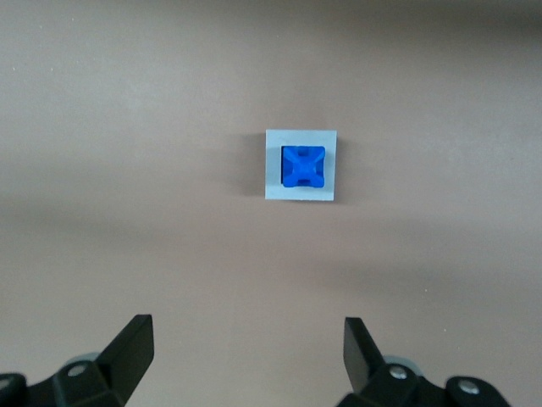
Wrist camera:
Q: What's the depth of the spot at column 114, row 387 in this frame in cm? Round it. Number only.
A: 11
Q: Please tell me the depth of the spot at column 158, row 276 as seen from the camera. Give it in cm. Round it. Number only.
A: 54
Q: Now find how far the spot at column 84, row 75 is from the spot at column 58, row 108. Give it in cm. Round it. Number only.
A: 7
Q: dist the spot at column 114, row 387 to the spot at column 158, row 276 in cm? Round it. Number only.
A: 46
